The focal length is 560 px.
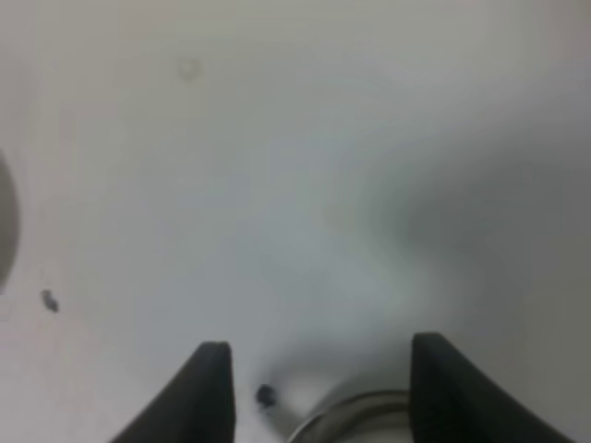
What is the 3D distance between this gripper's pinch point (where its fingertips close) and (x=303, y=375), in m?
0.08

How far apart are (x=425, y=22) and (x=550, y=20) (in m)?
0.04

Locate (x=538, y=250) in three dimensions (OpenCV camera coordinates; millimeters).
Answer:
(76, 9, 178)

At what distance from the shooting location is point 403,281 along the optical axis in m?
0.19

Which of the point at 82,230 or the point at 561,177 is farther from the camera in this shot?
the point at 82,230

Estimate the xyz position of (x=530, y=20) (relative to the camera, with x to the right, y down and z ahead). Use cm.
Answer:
(7.5, -6.5, 18.4)

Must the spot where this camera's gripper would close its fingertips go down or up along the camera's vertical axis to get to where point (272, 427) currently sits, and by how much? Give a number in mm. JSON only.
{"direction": "down", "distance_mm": 41}

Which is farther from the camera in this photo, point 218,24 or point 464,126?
point 218,24

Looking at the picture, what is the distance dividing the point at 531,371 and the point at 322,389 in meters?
0.10

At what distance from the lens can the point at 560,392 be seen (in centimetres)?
9.3

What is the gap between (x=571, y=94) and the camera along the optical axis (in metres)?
0.18

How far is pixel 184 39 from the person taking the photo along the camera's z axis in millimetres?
213

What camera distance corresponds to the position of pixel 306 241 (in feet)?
0.65

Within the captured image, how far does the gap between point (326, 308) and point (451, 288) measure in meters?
0.04

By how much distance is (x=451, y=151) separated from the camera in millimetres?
187

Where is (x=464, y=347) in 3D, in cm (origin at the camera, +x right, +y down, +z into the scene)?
(5.3, 4.0, 18.2)

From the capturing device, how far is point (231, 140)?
0.21 m

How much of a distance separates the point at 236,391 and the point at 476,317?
0.09 meters

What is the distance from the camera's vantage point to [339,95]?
0.647ft

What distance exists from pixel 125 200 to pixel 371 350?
10.7 centimetres

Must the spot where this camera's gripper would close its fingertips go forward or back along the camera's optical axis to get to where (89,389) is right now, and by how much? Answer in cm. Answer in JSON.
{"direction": "back", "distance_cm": 2.4}

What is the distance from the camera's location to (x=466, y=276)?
0.601 feet

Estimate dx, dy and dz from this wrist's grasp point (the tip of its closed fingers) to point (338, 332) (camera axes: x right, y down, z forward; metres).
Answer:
(0.011, 0.008, 0.072)

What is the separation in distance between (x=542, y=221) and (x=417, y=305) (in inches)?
1.86
